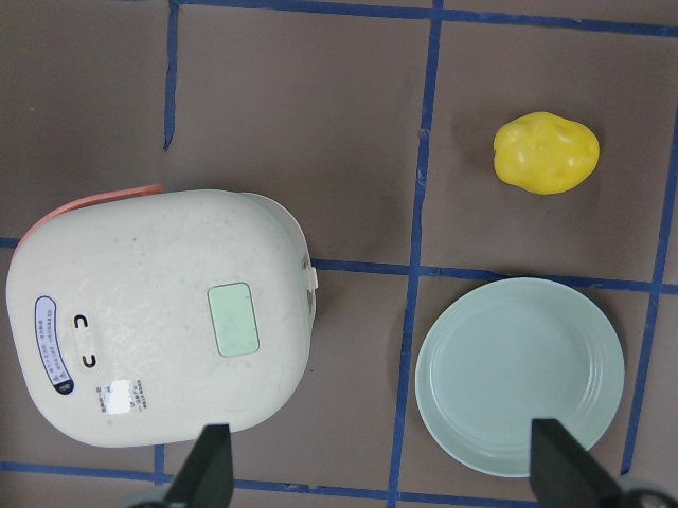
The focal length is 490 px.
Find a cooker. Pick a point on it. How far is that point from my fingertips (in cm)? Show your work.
Where the fingertips would meet: at (378, 434), depth: about 16.0 cm
Cooker: at (159, 318), depth: about 29.9 cm
Ahead = object depth - fingertip depth = 29.9 - 16.0 = 13.9 cm
Right of the fingertips: about -12.4 cm
Down from the fingertips: about -1.9 cm
Total distance = sqrt(ahead^2 + right^2 + down^2) = sqrt(13.9^2 + (-12.4)^2 + (-1.9)^2) = 18.7 cm
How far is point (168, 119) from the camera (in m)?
0.466
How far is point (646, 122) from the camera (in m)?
0.457
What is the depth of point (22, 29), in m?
0.458
